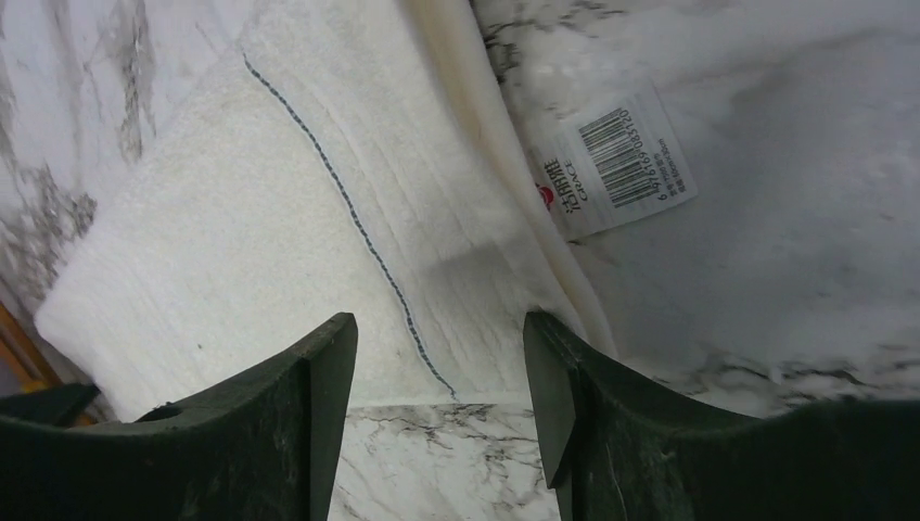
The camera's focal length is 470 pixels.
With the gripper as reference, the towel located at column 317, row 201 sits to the left.
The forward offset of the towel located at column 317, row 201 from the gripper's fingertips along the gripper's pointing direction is 0.05 m.
